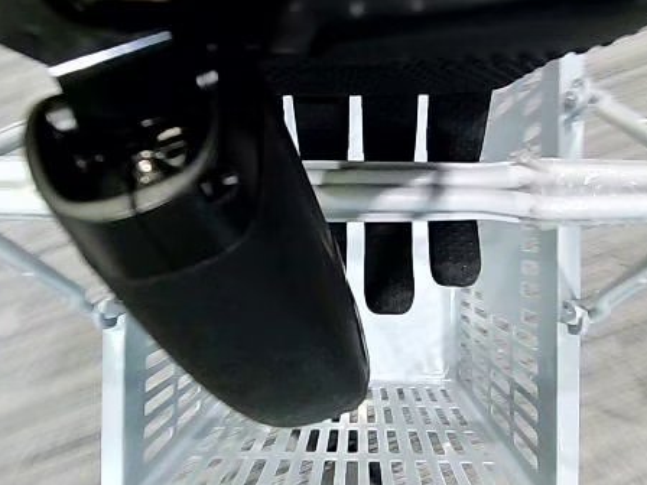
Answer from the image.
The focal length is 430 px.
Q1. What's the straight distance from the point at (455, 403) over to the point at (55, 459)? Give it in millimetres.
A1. 593

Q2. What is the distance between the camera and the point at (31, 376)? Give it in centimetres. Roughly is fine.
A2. 68

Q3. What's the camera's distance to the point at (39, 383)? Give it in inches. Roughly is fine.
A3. 27

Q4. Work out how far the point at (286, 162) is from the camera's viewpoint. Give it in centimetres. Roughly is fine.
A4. 6

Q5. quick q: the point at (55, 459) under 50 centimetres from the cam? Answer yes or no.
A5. No

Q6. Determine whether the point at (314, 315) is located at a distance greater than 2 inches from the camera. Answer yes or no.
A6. Yes

